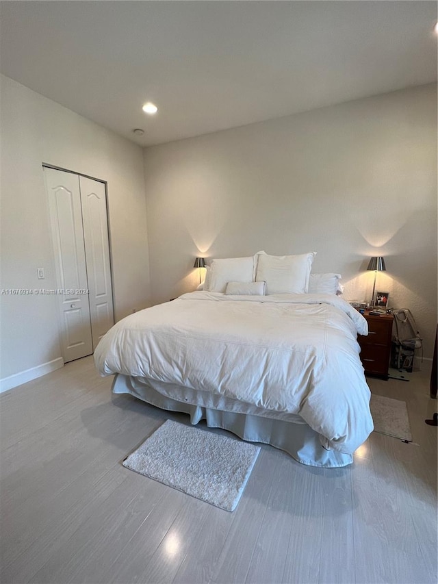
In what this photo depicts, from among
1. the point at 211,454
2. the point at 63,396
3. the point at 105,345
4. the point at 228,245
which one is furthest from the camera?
the point at 228,245

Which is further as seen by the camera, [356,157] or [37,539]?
[356,157]

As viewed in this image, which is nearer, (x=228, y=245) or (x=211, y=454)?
(x=211, y=454)

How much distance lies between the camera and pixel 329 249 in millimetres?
3117

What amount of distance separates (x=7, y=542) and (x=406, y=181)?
12.9 ft

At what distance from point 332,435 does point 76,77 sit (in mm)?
3372

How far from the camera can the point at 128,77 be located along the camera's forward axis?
2.38 m

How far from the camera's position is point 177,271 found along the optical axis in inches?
160

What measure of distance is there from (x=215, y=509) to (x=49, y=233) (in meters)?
2.83

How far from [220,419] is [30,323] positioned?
2.10 meters

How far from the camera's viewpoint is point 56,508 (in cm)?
129

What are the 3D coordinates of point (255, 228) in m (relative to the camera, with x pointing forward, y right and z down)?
(3.47, 0.48, -0.83)

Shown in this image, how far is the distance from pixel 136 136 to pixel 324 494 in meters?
4.22

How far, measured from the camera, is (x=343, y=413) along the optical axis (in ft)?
4.28

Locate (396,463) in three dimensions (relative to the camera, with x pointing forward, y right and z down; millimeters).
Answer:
(1531, 1027, 994)

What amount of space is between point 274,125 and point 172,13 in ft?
5.80

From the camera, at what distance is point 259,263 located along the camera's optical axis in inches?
122

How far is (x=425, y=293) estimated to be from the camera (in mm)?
2740

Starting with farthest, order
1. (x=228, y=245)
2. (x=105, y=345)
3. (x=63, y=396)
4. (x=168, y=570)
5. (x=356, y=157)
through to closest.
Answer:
(x=228, y=245) → (x=356, y=157) → (x=63, y=396) → (x=105, y=345) → (x=168, y=570)

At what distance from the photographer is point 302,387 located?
1.38m

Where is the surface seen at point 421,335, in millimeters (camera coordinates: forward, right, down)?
(2791, 2133, 462)

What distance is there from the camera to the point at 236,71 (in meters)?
2.32

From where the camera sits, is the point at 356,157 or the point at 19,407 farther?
the point at 356,157
